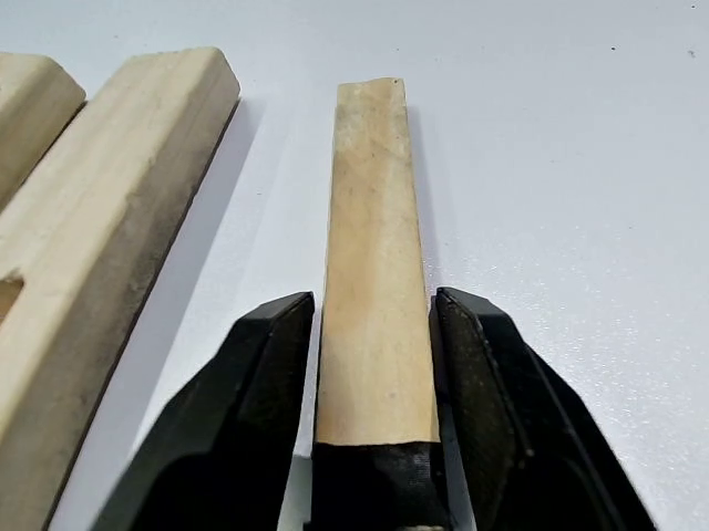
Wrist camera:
With the surface at (377, 382) as zero, what's the depth of the surface at (160, 357)?
By about 1.1 in.

Quick check: how far is the narrow crossbar at (370, 198) from the surface at (209, 178)?
Best guess: 3.2 in.

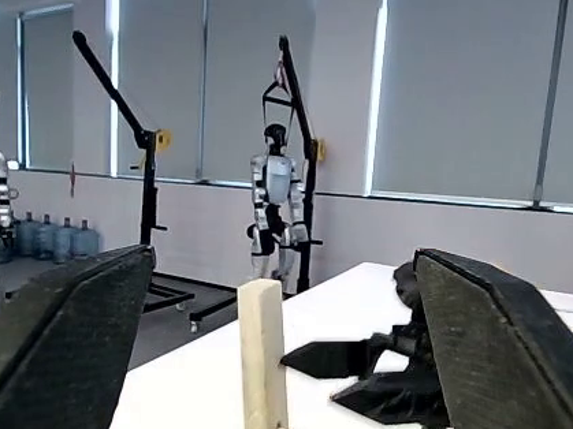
With the surface at (499, 411) as zero, what's the depth of the surface at (383, 407)?
By about 6.6 in.

Quick check: how far is the surface at (499, 411) from the surface at (256, 293)?
Best guess: 8.0 in.

